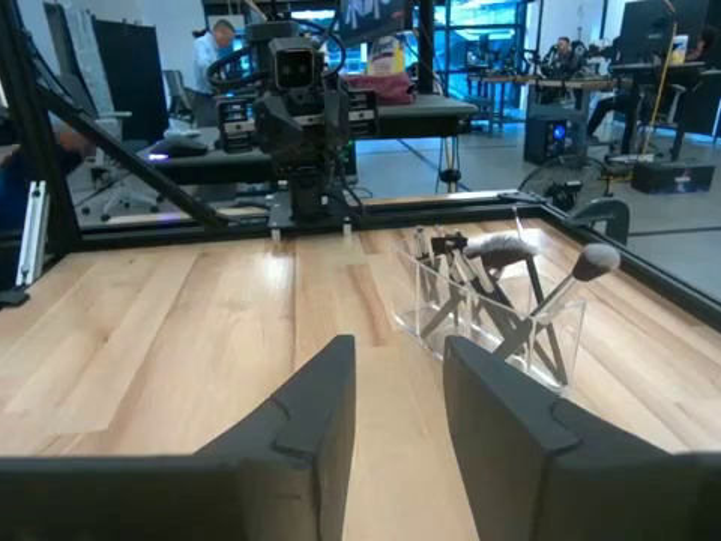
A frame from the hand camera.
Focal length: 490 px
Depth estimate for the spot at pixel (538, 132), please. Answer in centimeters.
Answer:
440.1 centimeters
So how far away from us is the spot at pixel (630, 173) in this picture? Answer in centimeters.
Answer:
387.0 centimeters
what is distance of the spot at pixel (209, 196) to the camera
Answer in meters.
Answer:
0.966 meters
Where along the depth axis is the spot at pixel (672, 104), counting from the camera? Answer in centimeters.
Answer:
406.2 centimeters
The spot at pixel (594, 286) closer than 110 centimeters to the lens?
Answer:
Yes
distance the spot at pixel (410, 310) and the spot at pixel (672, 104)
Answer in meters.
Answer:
4.608 meters
